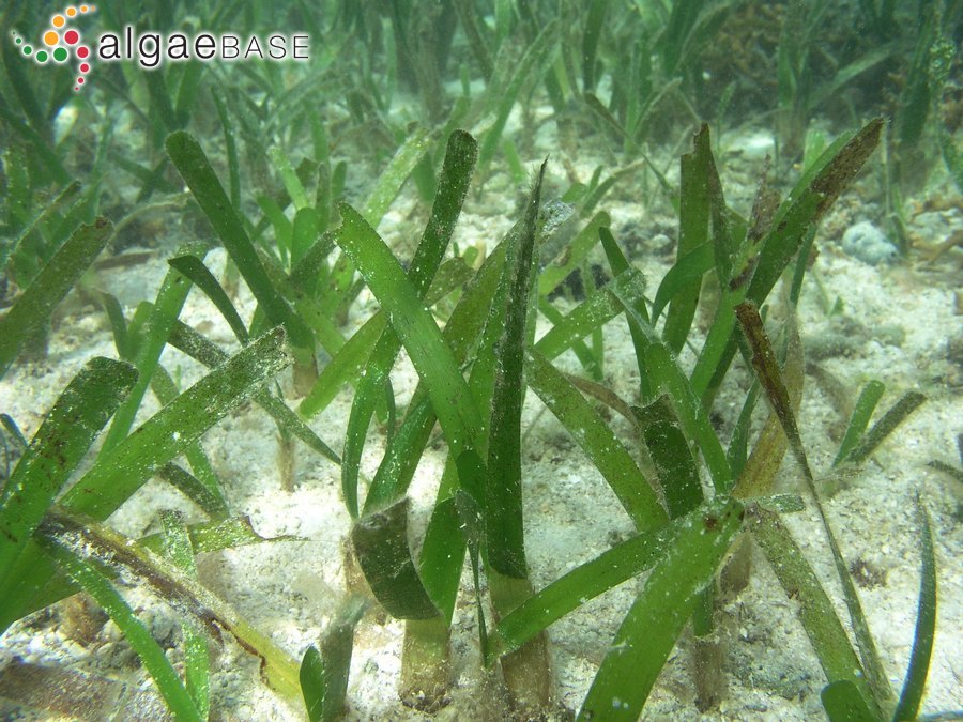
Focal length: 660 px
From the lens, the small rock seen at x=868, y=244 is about 48 cm away.
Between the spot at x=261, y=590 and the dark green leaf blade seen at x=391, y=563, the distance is 11 cm.
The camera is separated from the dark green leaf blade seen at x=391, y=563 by 23 cm.
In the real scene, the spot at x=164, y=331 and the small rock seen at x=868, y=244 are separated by 47 cm, point to point.
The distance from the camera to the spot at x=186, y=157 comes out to 30 cm.
